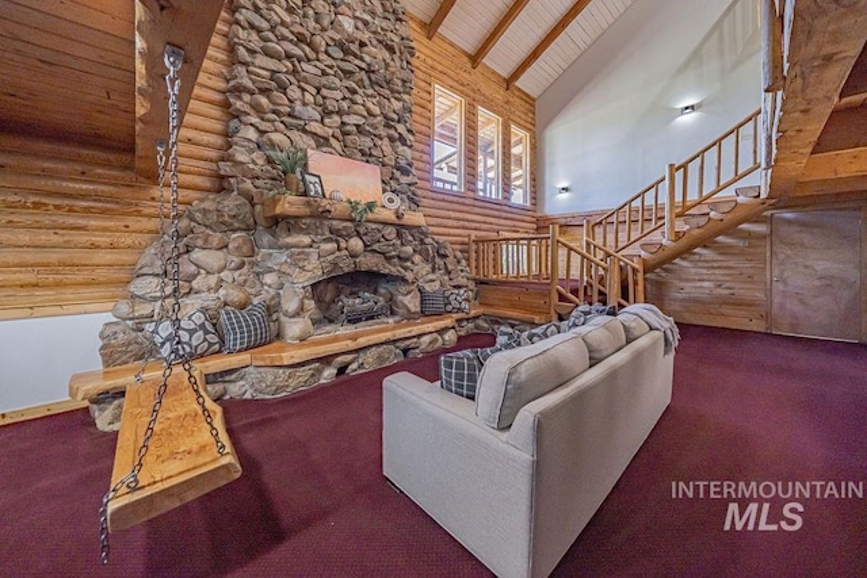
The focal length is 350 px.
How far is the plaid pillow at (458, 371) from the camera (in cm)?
161.5
